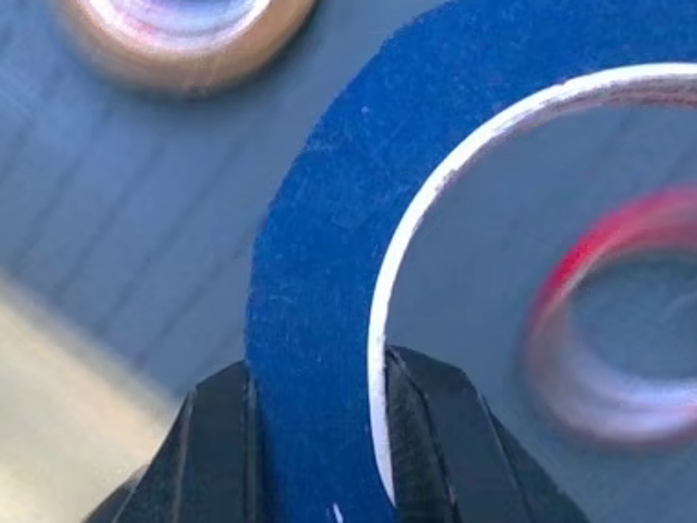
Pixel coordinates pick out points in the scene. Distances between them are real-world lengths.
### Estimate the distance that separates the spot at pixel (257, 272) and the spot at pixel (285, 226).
7 mm

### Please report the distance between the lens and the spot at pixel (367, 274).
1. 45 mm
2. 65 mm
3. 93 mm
3. 93 mm

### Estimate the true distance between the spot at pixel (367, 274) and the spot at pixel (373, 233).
5 mm

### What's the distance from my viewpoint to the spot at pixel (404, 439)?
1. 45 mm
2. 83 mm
2. 83 mm

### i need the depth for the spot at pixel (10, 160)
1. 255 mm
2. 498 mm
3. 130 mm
1. 255 mm

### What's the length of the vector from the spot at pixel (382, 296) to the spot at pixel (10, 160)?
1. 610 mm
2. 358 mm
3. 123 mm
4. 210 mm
4. 210 mm

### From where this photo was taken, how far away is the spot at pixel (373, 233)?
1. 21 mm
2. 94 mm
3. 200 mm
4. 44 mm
2. 94 mm

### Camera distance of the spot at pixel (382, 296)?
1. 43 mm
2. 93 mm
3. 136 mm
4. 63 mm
2. 93 mm

